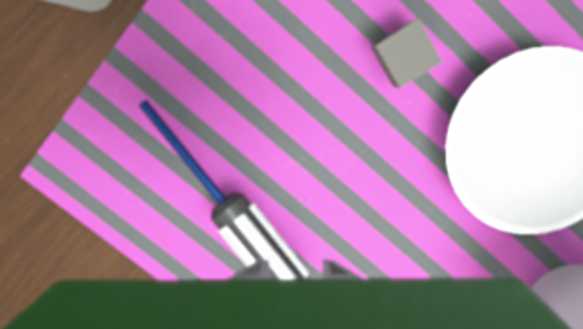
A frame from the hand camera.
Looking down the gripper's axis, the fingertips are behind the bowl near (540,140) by 13 cm.
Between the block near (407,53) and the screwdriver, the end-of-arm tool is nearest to the screwdriver.
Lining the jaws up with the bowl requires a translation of 12 cm right and 2 cm up.
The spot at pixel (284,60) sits 15 cm from the gripper's fingertips.
